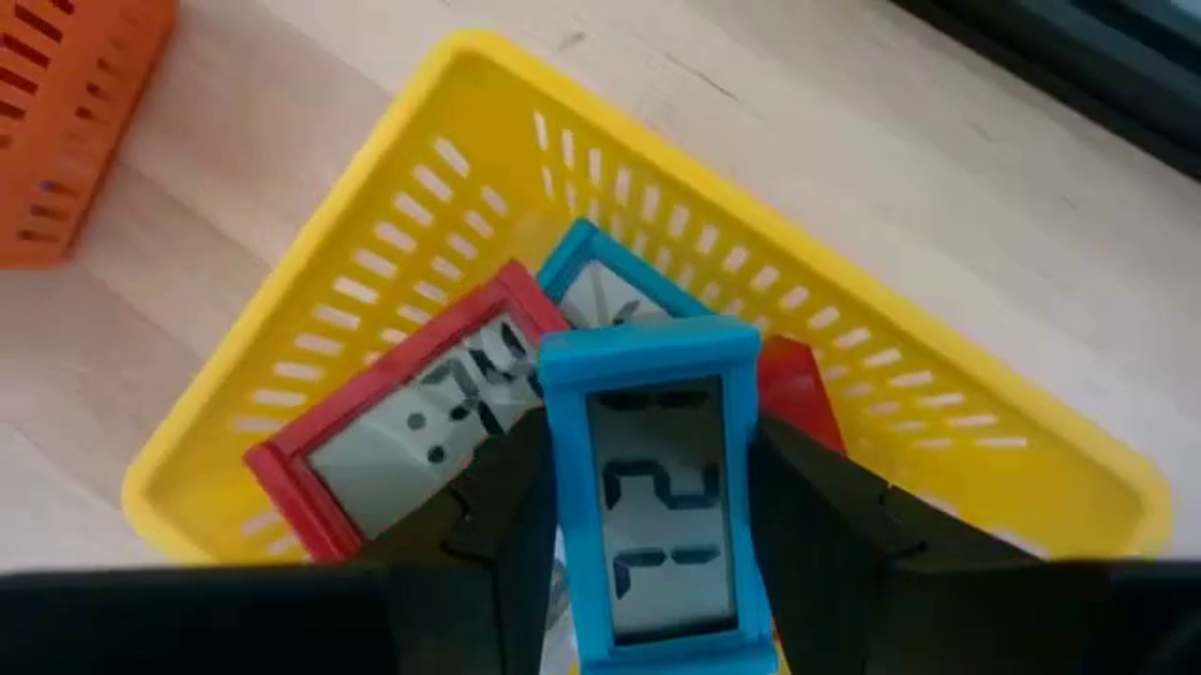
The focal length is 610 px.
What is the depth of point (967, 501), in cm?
13.3
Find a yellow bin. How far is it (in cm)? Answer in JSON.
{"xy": [501, 152], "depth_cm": 13.6}
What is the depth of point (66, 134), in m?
0.158
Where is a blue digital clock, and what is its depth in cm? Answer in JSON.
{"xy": [648, 383], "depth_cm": 9.4}
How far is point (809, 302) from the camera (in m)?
0.122
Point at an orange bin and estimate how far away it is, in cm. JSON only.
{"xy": [81, 45], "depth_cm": 15.2}
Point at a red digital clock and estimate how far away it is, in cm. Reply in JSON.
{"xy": [368, 452], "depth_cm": 11.5}
